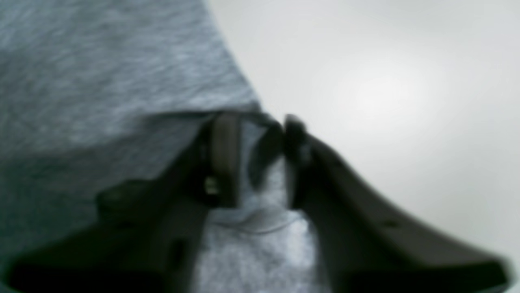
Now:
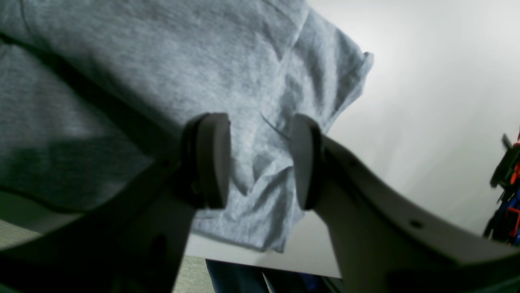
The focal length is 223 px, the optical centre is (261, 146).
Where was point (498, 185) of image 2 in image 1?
out of view
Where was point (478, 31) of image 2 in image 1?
out of view
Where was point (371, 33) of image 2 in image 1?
out of view
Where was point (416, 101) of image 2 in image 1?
out of view
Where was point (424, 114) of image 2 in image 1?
out of view
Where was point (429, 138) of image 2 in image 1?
out of view
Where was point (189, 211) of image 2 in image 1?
on the gripper
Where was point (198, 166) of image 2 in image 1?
on the gripper
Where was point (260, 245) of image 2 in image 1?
out of view
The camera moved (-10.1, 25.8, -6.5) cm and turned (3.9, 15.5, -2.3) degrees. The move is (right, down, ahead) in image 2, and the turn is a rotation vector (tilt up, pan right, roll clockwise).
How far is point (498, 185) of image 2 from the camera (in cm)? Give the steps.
Match in image 1: out of view, so can't triangulate
Depth by eye ≈ 41.4 cm
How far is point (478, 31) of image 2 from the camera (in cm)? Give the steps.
Match in image 1: out of view, so can't triangulate
Depth by eye ≈ 30.0 cm
